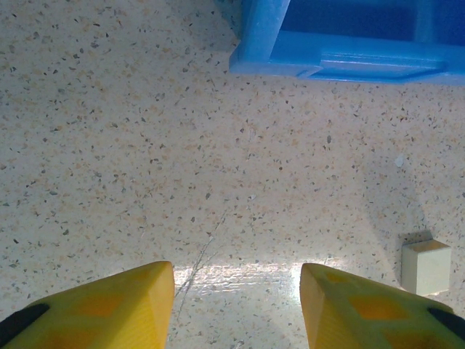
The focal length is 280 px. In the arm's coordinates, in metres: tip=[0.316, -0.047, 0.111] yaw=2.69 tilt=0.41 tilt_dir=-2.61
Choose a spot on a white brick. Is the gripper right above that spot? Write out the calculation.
White brick: at (425, 267)
Going straight down, the gripper lands at: (201, 206)
Gap right in the image ≈ 0.172 m
Gap up in the image ≈ -0.054 m
Image right, in the arm's axes = (cos(yaw), sin(yaw)) = (cos(2.69), sin(2.69)) = (-0.900, 0.436)
Image up, in the arm's axes = (-sin(yaw), cos(yaw)) = (-0.436, -0.900)
Move = gap right × image right + gap up × image up = 0.172 × (-0.900, 0.436) + (-0.054) × (-0.436, -0.900) = (-0.131, 0.124) m
Target = tip + move = (0.316, -0.047) + (-0.131, 0.124) = (0.185, 0.077) m
Distance to move = √((-0.131)² + 0.124²) = 0.180 m
Lined up (within 0.02 m)? 0.180 ≥ 0.02, so no
